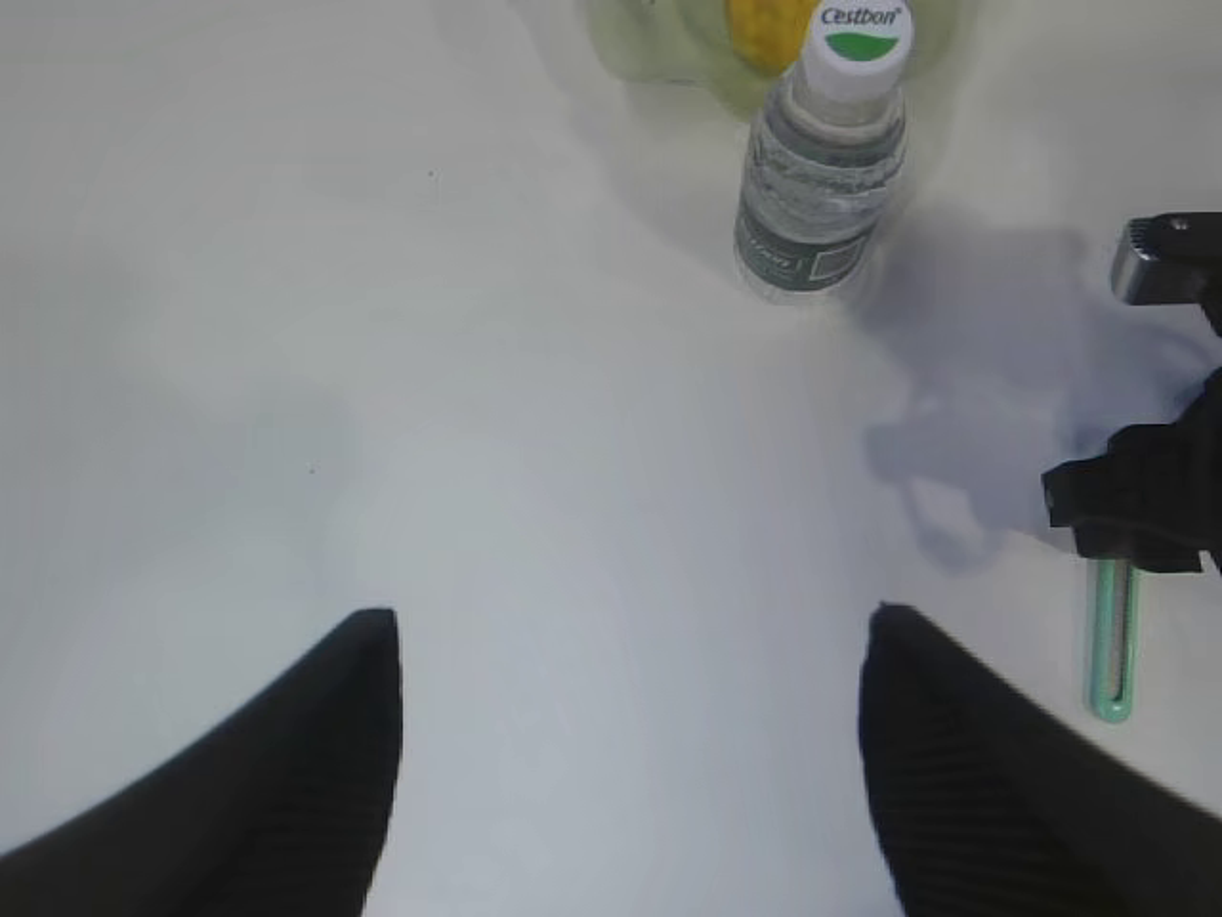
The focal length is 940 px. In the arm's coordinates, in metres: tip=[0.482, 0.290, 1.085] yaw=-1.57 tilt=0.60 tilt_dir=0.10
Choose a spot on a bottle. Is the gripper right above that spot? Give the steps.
Bottle: at (821, 163)
Going straight down, the gripper lands at: (669, 656)
Error right in the picture ~ 0.057 m
Error up in the picture ~ 0.170 m
Picture right, in the arm's axes = (cos(yaw), sin(yaw)) = (cos(-1.57), sin(-1.57)) = (0.001, -1.000)
Picture up, in the arm's axes = (-sin(yaw), cos(yaw)) = (1.000, 0.001)
Move = error right * picture right + error up * picture up = 0.057 * (0.001, -1.000) + 0.170 * (1.000, 0.001) = (0.170, -0.057) m
New position = tip + move = (0.482, 0.290) + (0.170, -0.057) = (0.652, 0.233) m
Distance to move = sqrt(0.170**2 + (-0.057)**2) = 0.179 m
Lined up (within 0.02 m)? 0.179 >= 0.02, so no
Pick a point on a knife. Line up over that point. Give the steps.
Knife: at (1112, 640)
Going straight down, the gripper lands at: (669, 656)
Error right in the picture ~ 0.192 m
Error up in the picture ~ 0.008 m
Picture right, in the arm's axes = (cos(yaw), sin(yaw)) = (cos(-1.57), sin(-1.57)) = (0.001, -1.000)
Picture up, in the arm's axes = (-sin(yaw), cos(yaw)) = (1.000, 0.001)
Move = error right * picture right + error up * picture up = 0.192 * (0.001, -1.000) + 0.008 * (1.000, 0.001) = (0.008, -0.192) m
New position = tip + move = (0.482, 0.290) + (0.008, -0.192) = (0.490, 0.098) m
Distance to move = sqrt(0.008**2 + (-0.192)**2) = 0.192 m
Lined up already (within 0.02 m)? 0.192 >= 0.02, so no
